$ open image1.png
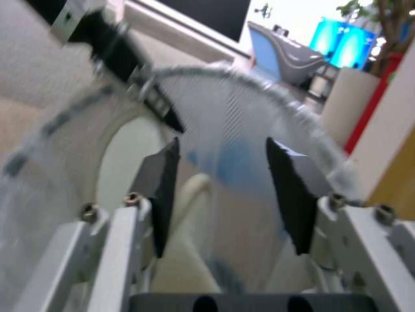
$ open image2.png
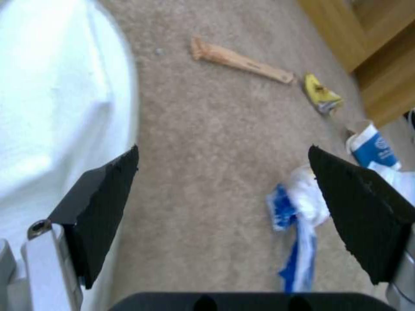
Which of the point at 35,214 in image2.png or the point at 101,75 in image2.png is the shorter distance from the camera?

the point at 35,214 in image2.png

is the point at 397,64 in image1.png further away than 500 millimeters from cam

Yes

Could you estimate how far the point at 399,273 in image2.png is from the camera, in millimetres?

The point at 399,273 in image2.png sits about 72 millimeters away.

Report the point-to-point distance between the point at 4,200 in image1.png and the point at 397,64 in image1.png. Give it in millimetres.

Roughly 1309 millimeters.

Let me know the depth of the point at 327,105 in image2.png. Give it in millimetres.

I'd estimate 480 millimeters.

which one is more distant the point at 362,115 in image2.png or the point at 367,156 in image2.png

The point at 362,115 in image2.png is the more distant one.

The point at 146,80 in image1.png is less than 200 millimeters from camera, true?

No

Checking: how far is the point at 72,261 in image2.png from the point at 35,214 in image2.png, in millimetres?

My estimate is 100 millimeters.

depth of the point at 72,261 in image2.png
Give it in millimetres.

The camera is 73 millimeters from the point at 72,261 in image2.png.

